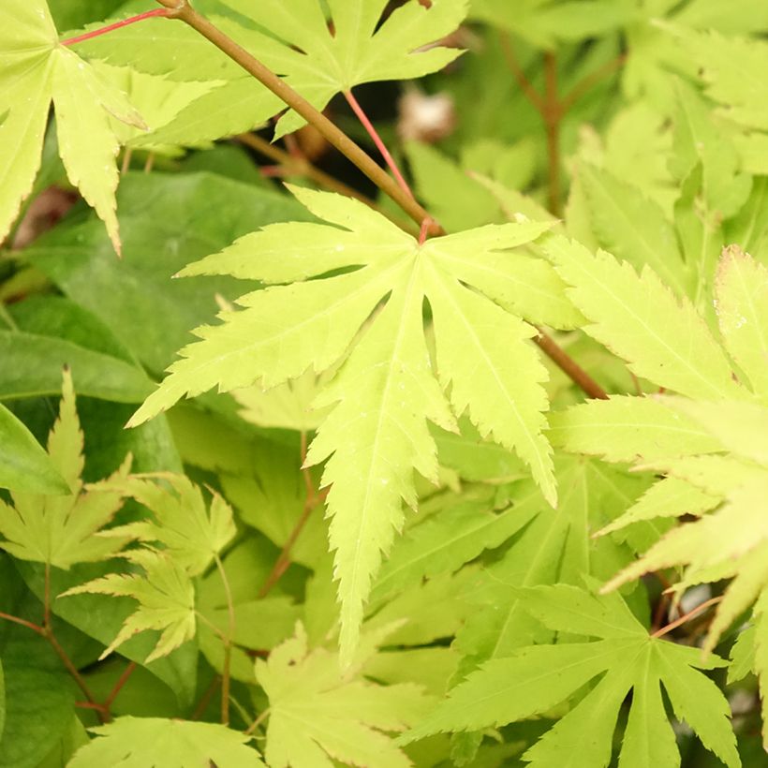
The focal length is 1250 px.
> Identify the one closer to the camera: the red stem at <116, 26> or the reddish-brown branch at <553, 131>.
The red stem.
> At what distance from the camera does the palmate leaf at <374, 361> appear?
0.19 meters.
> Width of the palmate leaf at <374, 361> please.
0.07 meters.
